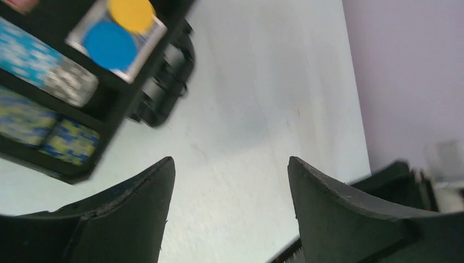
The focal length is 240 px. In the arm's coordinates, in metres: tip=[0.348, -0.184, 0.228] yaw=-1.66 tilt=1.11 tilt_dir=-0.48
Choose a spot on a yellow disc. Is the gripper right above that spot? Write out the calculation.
Yellow disc: at (132, 12)
Spot straight below the gripper: (135, 158)
Error right in the picture ≈ -0.028 m
Error up in the picture ≈ 0.166 m
Picture right, in the arm's axes = (cos(yaw), sin(yaw)) = (cos(-1.66), sin(-1.66)) = (-0.089, -0.996)
Picture up, in the arm's axes = (-sin(yaw), cos(yaw)) = (0.996, -0.089)
Move = error right × picture right + error up × picture up = -0.028 × (-0.089, -0.996) + 0.166 × (0.996, -0.089) = (0.168, 0.013) m
New position = tip + move = (0.348, -0.184) + (0.168, 0.013) = (0.516, -0.171) m
Distance to move = √(0.168² + 0.013²) = 0.169 m
Lined up (within 0.02 m)? 0.169 ≥ 0.02, so no
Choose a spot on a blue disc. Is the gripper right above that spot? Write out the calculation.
Blue disc: at (108, 41)
Spot straight below the gripper: (135, 158)
Error right in the picture ≈ -0.050 m
Error up in the picture ≈ 0.125 m
Picture right, in the arm's axes = (cos(yaw), sin(yaw)) = (cos(-1.66), sin(-1.66)) = (-0.089, -0.996)
Picture up, in the arm's axes = (-sin(yaw), cos(yaw)) = (0.996, -0.089)
Move = error right × picture right + error up × picture up = -0.050 × (-0.089, -0.996) + 0.125 × (0.996, -0.089) = (0.129, 0.039) m
New position = tip + move = (0.348, -0.184) + (0.129, 0.039) = (0.477, -0.145) m
Distance to move = √(0.129² + 0.039²) = 0.135 m
Lined up (within 0.02 m)? 0.135 ≥ 0.02, so no
